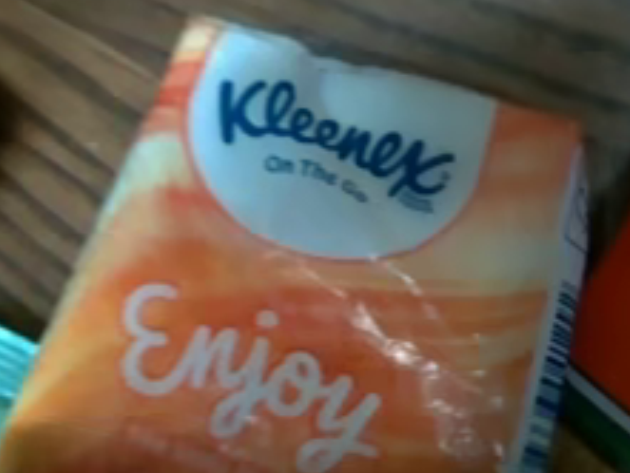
The camera is separated from the surface at (109,209) by 0.113 m.
The distance between the lens and the surface at (551,351) is 0.107 m.
The surface at (109,209) and the surface at (551,351) sit about 0.054 m from each other.
The surface at (551,180) is at a depth of 0.110 m.
